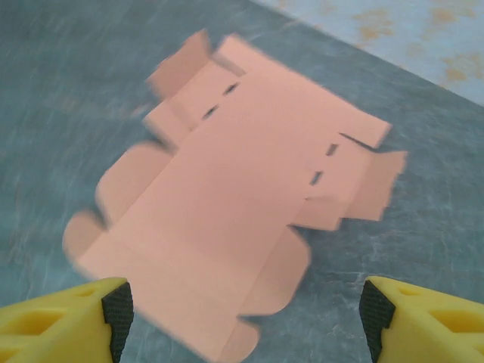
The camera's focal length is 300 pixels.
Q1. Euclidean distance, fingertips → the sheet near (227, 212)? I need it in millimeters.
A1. 208 mm

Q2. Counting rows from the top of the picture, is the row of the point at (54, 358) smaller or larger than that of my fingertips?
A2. larger

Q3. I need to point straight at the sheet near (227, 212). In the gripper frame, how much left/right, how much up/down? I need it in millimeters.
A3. 18 mm left, 90 mm down

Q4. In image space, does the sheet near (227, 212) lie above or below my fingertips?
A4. above

